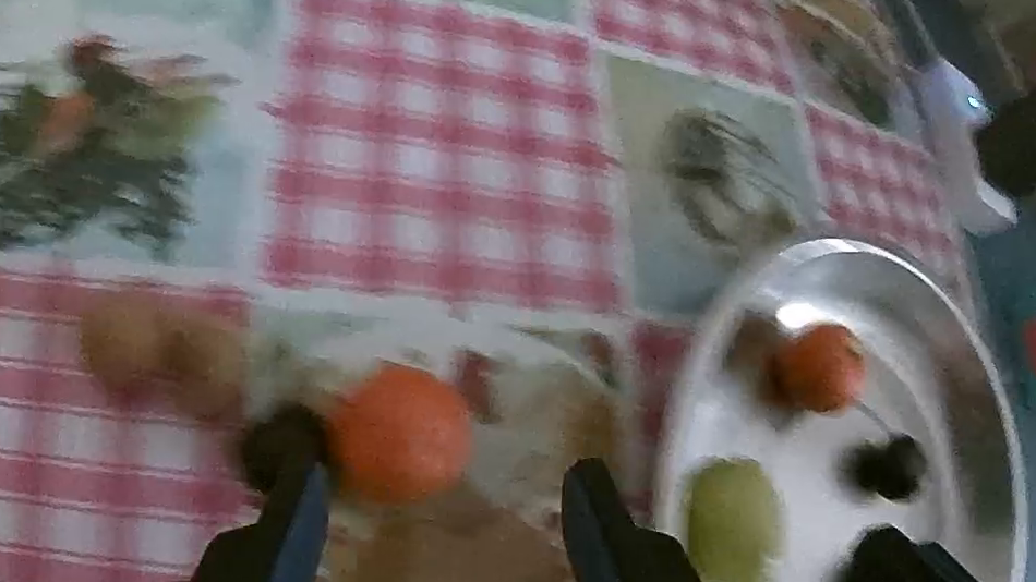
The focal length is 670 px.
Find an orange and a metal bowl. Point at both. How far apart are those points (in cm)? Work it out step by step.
Orange: at (399, 432), depth: about 16.2 cm
Metal bowl: at (931, 387), depth: about 25.2 cm
Offset in the image plane: about 24.3 cm
Depth offset = 25.2 - 16.2 = 9.0 cm
Distance = sqrt(offset in the image plane^2 + depth offset^2) = sqrt(24.3^2 + 9.0^2) = 25.9 cm
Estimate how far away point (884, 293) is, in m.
0.243
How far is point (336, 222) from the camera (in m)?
0.205
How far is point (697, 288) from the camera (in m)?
0.237
